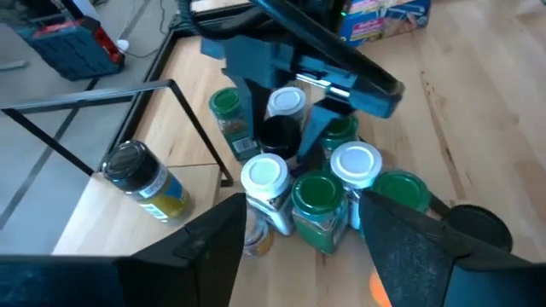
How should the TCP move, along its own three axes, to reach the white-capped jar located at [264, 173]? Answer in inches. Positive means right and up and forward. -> [-0.8, -1.9, 5.5]
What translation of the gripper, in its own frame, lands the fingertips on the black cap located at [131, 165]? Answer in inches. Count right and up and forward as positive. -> [-5.3, -1.4, 4.9]
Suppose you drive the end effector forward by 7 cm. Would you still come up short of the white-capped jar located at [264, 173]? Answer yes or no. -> yes
